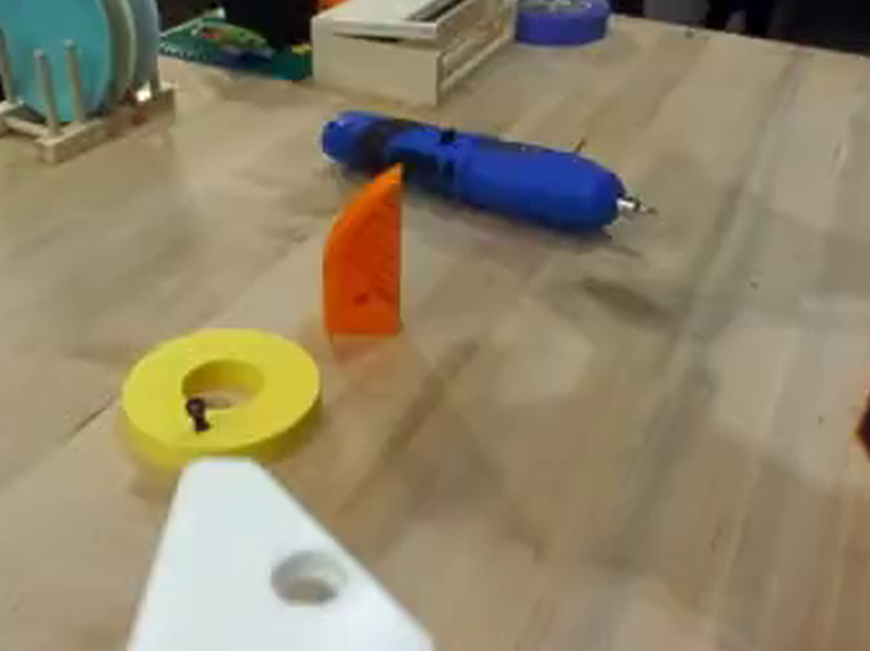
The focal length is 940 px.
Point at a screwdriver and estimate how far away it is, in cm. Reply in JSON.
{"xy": [548, 187], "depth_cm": 56.4}
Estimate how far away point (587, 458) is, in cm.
41.9
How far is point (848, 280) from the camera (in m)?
0.55
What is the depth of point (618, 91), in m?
0.79
